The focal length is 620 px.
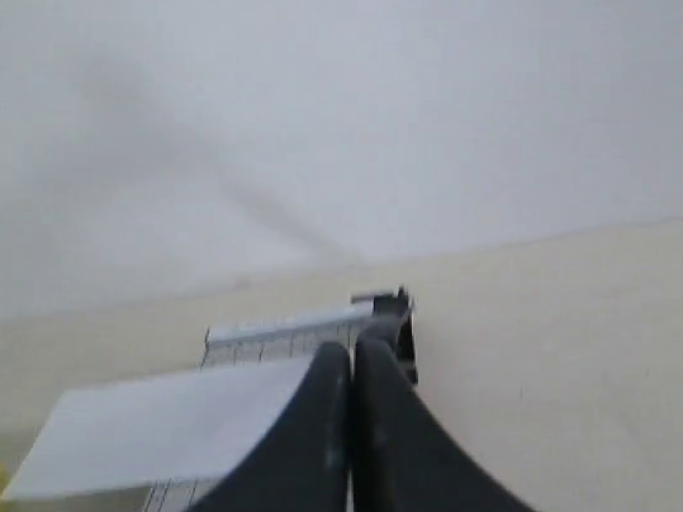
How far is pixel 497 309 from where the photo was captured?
1.954 feet

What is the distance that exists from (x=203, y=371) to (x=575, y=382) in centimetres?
30.6

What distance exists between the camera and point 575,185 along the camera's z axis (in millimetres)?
647

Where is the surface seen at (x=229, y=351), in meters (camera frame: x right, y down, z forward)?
(-0.099, 0.085, 0.566)

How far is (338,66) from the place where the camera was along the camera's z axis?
0.598 meters

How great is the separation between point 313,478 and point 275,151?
597 millimetres

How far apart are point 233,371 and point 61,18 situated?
37.3 centimetres

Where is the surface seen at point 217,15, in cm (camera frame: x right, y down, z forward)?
(-11.7, -22.6, 58.1)

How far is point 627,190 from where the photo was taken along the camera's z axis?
646 mm

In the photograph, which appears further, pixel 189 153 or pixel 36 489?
pixel 189 153

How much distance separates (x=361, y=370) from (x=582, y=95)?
1.872 feet

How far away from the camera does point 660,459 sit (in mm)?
416

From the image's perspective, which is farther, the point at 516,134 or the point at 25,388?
the point at 25,388

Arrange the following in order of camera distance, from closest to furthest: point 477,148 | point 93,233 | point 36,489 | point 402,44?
1. point 36,489
2. point 402,44
3. point 477,148
4. point 93,233

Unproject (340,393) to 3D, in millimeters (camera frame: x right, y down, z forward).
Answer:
(0, 21, 95)

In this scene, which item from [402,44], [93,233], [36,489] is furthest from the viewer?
[93,233]

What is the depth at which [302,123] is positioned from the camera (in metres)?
0.632

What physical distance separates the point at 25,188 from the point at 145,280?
163 millimetres

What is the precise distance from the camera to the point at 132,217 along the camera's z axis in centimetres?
70.6

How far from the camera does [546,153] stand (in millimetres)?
631

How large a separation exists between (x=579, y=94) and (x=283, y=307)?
1.231 ft

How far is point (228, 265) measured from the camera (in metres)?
0.731

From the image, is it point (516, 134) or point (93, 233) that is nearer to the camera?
point (516, 134)
